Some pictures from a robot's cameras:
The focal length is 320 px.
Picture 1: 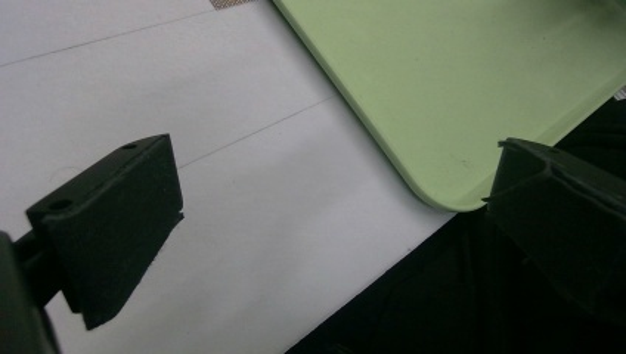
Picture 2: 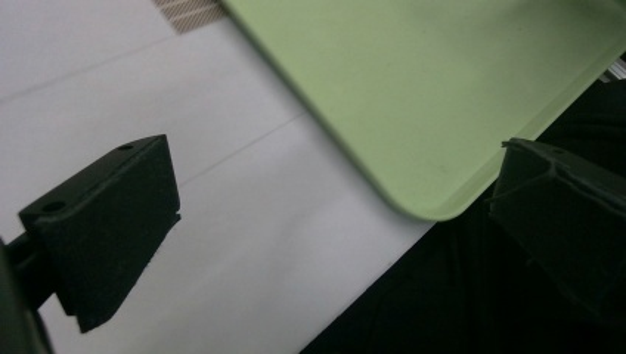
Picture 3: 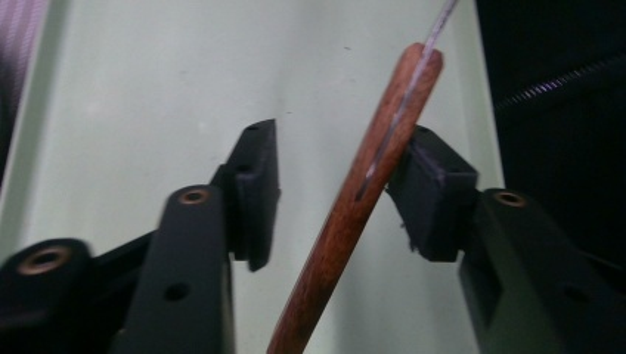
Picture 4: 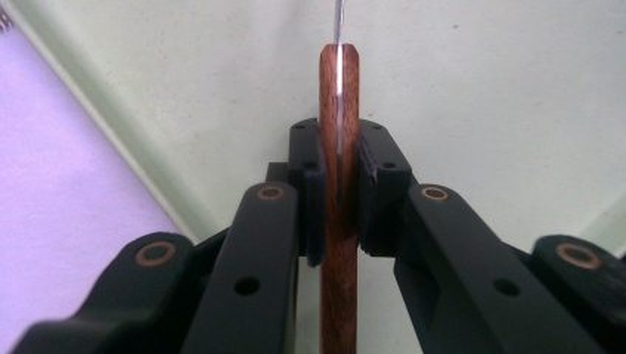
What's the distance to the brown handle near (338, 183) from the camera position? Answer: about 94 millimetres
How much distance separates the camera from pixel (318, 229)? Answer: about 84 millimetres
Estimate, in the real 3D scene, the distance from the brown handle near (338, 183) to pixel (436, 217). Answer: about 31 millimetres
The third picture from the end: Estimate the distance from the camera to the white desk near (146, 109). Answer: about 185 millimetres
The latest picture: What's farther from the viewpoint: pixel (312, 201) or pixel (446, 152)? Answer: pixel (446, 152)
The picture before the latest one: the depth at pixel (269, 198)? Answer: about 91 millimetres
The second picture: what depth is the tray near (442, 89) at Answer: about 240 millimetres
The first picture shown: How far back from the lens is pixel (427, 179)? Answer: about 203 millimetres
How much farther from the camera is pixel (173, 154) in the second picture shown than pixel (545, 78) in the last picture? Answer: 40 millimetres
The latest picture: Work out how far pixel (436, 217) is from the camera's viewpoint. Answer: about 70 millimetres
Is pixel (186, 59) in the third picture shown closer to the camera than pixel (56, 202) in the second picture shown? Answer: no
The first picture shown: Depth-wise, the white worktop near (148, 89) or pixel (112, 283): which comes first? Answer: pixel (112, 283)
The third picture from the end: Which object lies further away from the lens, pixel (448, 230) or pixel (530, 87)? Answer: pixel (530, 87)
